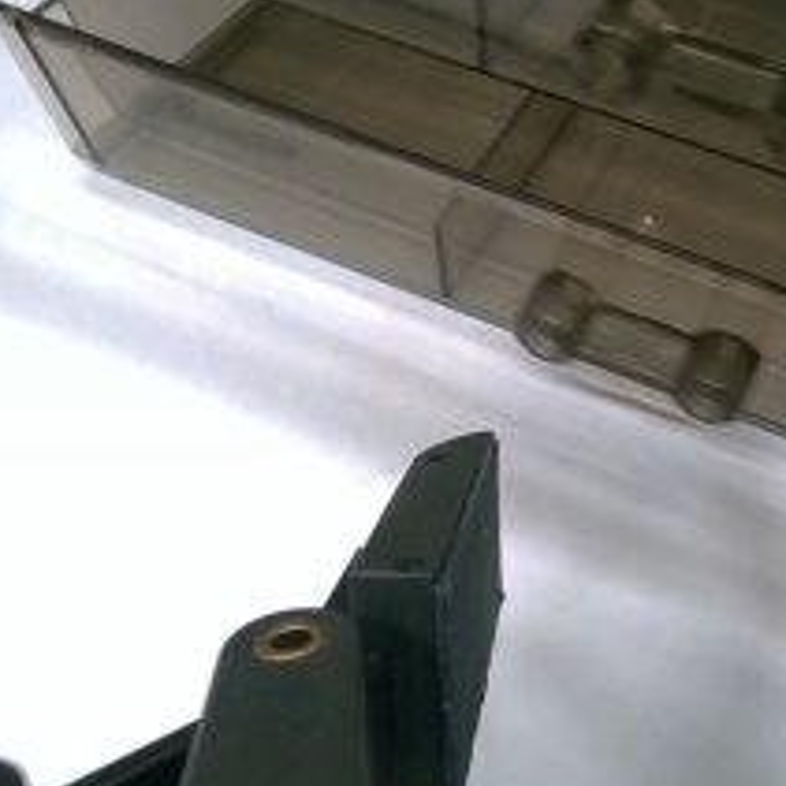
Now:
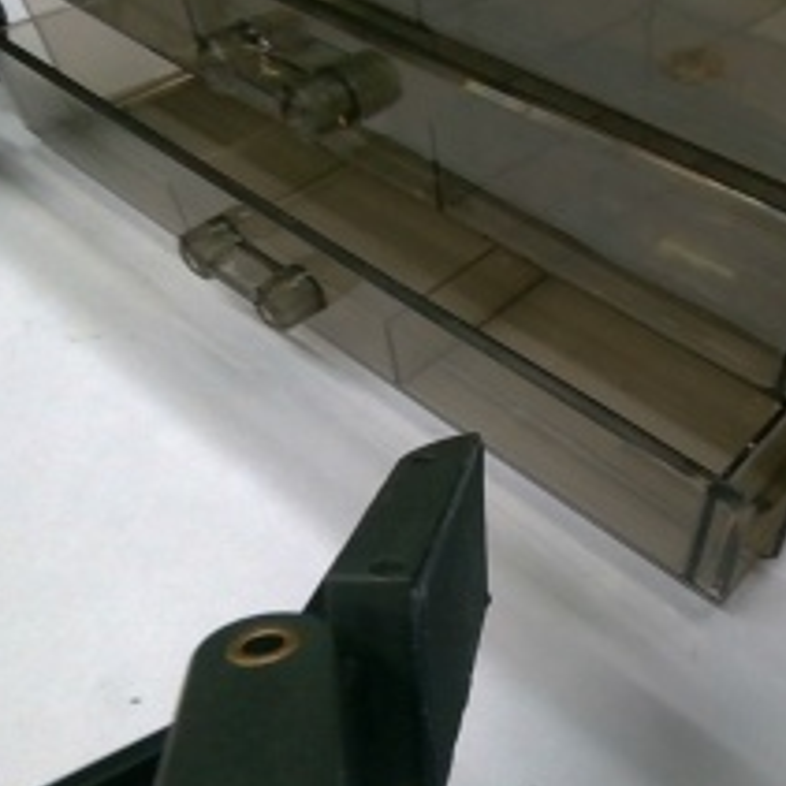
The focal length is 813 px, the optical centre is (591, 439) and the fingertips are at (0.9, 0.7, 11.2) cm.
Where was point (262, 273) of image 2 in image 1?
[663, 347]
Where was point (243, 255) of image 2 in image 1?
[614, 323]
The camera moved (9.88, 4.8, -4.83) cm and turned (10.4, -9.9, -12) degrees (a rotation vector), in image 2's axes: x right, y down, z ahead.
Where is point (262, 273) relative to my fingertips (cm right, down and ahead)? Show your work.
Match in image 1: (663, 347)
Lens distortion: small
Without the rotation = (663, 347) rotated by (-10.4, 9.9, 12) degrees = (810, 526)
Parallax in x = 810 - 262 = 548 px
Pixels from centre = 810 - 591 = 219 px
Depth = (focal length · move right - pixels from centre · move ahead) / parallax = (813 · 9.88 - 219 · (-4.83)) / 548 = (8032.44 - (-1057.77)) / 548 = 9090.21 / 548 = 16.6 cm
Right of the camera = (x - centre x) · depth / focal length = (262 - 591) · 16.6 / 813 = -6.7 cm
Down from the camera = (y - centre y) · depth / focal length = (273 - 439) · 16.6 / 813 = -3.4 cm
Offset = (right, down, depth) - fingertips = (-6.7, -3.4, 16.6) - (0.9, 0.7, 11.2) = (-7.6, -4.1, 5.4) cm
If I closed now, would that point be between the fingertips? no
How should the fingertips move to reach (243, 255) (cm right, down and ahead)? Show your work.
Match in image 1: (614, 323)
Lens distortion: small
Without the rotation = (614, 323) rotated by (-10.4, 9.9, 12) degrees = (764, 492)
Parallax in x = 764 - 243 = 521 px
Pixels from centre = 764 - 591 = 173 px
Depth = (focal length · move right - pixels from centre · move ahead) / parallax = (813 · 9.88 - 173 · (-4.83)) / 521 = (8032.44 - (-835.59)) / 521 = 8868.03 / 521 = 17.0 cm
Right of the camera = (x - centre x) · depth / focal length = (243 - 591) · 17.0 / 813 = -7.3 cm
Down from the camera = (y - centre y) · depth / focal length = (255 - 439) · 17.0 / 813 = -3.8 cm
Offset = (right, down, depth) - fingertips = (-7.3, -3.8, 17.0) - (0.9, 0.7, 11.2) = (-8.2, -4.5, 5.8) cm
If I closed now, would that point be between the fingertips? no
